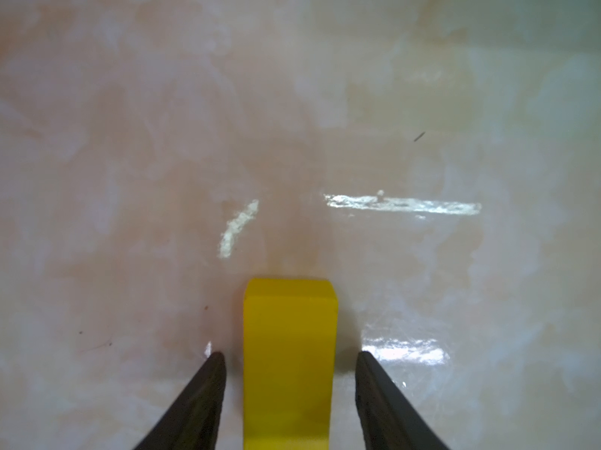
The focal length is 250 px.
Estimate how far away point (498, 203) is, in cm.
9.1
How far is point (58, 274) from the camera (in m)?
0.09
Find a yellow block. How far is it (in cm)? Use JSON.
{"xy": [291, 308], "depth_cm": 7.8}
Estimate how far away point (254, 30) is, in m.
0.08
